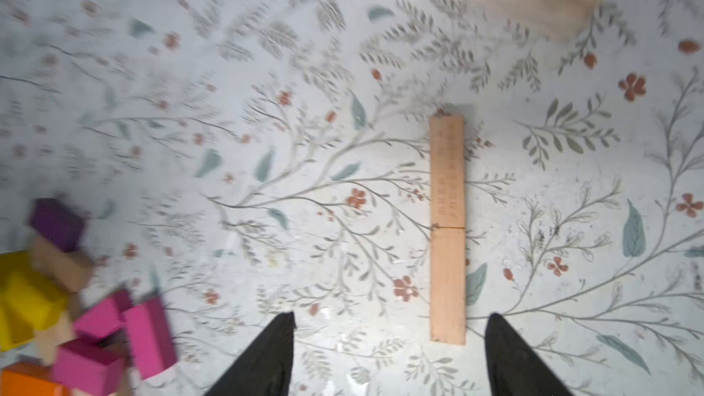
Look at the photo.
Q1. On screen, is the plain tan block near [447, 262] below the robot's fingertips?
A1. no

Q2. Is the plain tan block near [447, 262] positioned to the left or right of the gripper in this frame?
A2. right

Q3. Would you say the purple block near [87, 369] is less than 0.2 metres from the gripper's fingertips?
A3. no

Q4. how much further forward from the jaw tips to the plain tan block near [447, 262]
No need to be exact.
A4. 0.09 metres

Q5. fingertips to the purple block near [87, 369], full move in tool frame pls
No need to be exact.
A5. 0.27 metres left, then 0.18 metres down, then 0.09 metres forward

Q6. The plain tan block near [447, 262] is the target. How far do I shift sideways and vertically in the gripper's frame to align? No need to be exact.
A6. 0.04 metres right, then 0.06 metres down

